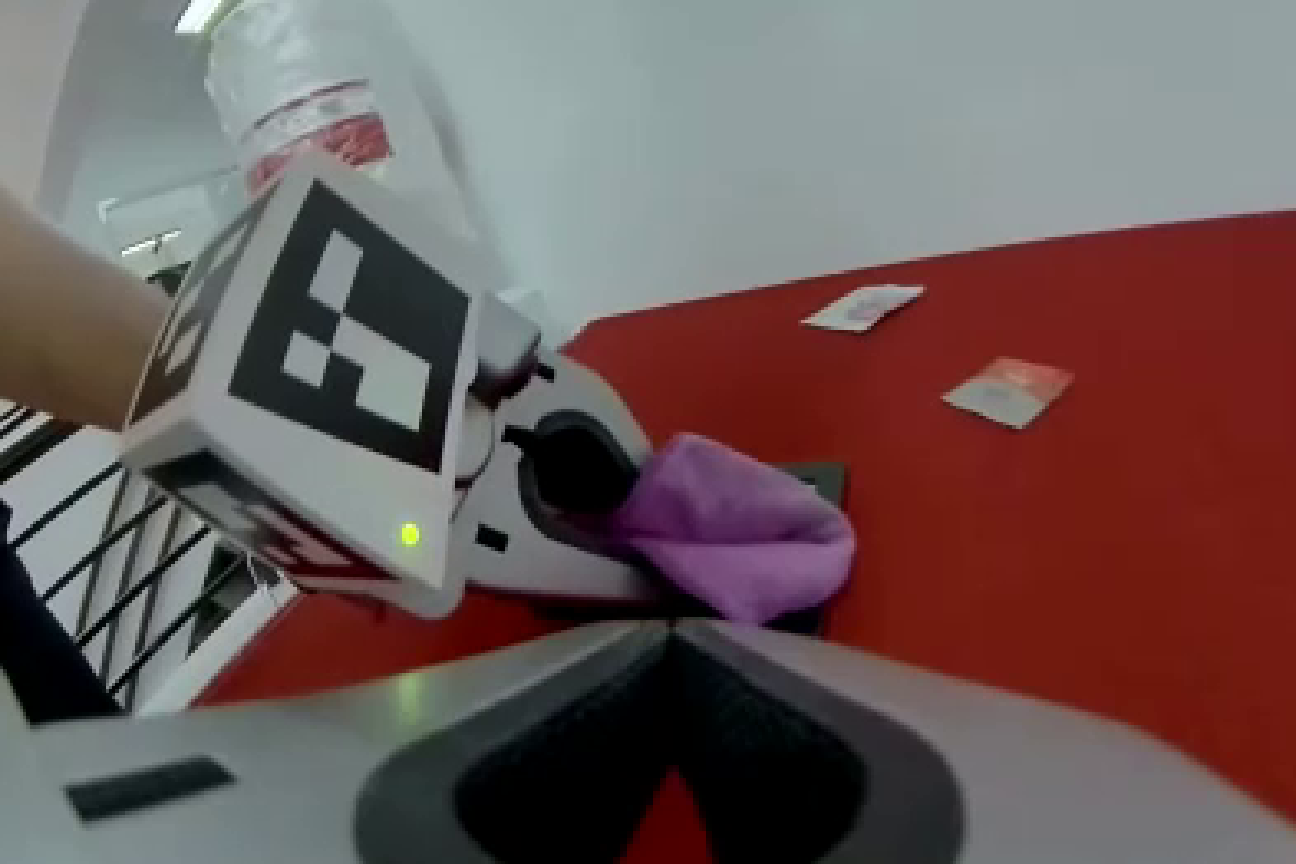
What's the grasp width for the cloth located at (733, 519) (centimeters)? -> 6.0 cm
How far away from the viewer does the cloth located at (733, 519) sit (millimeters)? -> 190 mm
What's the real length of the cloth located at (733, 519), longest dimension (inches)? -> 3.4 in
